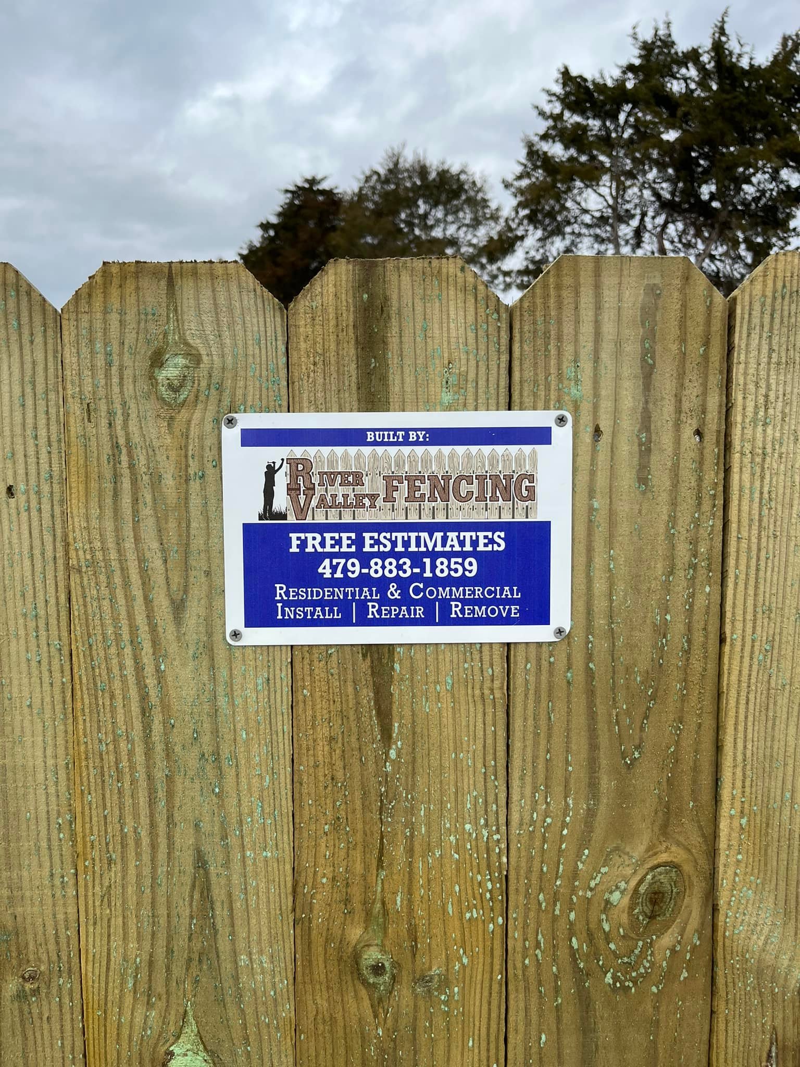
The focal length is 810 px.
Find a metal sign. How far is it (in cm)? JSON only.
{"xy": [398, 526], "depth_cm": 53.4}
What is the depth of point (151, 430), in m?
0.53
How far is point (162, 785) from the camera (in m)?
0.54
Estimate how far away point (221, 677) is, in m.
0.54
